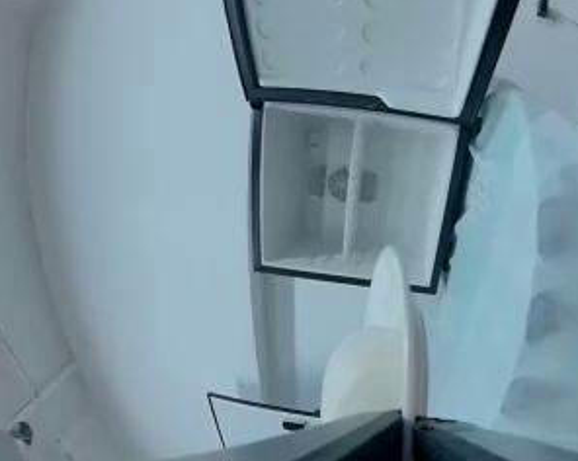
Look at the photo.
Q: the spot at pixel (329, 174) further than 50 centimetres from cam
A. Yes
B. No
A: A
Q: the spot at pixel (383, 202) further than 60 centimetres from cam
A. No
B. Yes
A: B
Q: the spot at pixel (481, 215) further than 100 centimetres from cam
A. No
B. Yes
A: A
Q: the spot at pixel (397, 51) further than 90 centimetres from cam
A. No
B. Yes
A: A
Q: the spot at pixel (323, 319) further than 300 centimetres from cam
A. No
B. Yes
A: A
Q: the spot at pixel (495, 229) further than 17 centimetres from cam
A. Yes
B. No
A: A
